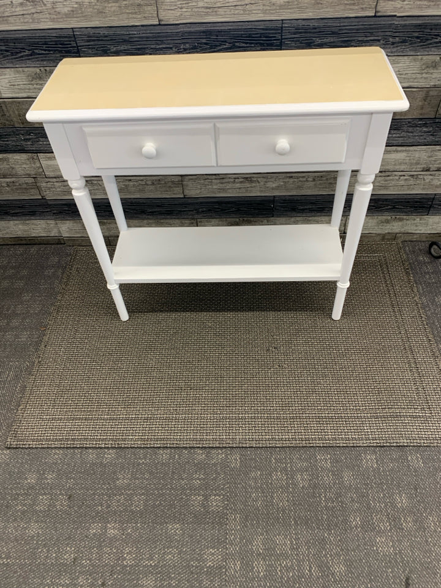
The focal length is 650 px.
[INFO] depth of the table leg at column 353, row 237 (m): 1.66
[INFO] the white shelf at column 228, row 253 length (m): 0.64
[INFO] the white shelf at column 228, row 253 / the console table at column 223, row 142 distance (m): 0.42
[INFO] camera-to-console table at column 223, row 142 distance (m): 1.47
